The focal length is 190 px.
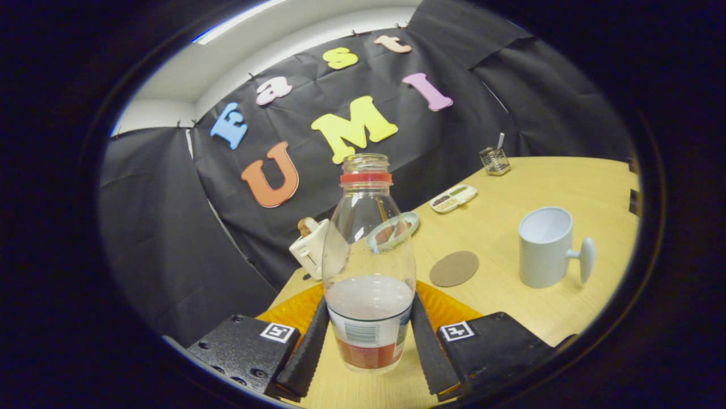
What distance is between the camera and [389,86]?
0.744 meters

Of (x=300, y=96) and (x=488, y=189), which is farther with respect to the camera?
(x=300, y=96)

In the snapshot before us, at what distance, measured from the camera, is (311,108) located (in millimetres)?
777

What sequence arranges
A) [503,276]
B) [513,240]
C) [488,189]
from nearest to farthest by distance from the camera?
[503,276]
[513,240]
[488,189]

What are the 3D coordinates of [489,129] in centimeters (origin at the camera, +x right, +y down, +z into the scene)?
(65.2, -51.0, 75.2)

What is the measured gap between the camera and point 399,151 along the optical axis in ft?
2.571

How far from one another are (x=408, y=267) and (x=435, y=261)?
276 mm

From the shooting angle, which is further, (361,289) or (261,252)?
(261,252)

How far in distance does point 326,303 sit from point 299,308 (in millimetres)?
20

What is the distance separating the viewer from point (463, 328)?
6.2cm

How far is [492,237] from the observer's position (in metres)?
0.308

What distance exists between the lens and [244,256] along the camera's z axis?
81.9 centimetres

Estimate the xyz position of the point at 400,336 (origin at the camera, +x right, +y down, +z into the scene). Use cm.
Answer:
(2.2, 9.9, 10.0)

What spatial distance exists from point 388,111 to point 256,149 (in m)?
0.714

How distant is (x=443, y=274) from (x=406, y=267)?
23.8 cm

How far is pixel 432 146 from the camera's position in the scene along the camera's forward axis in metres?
0.775

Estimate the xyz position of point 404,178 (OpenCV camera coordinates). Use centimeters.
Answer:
(15.9, -16.6, 79.5)

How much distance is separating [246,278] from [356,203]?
0.989 m

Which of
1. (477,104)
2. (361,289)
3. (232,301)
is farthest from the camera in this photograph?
(477,104)

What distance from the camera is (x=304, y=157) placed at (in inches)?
31.66

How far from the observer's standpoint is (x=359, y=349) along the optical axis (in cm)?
9.4

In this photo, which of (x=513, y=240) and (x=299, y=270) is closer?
(x=513, y=240)

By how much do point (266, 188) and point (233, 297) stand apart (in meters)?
0.659
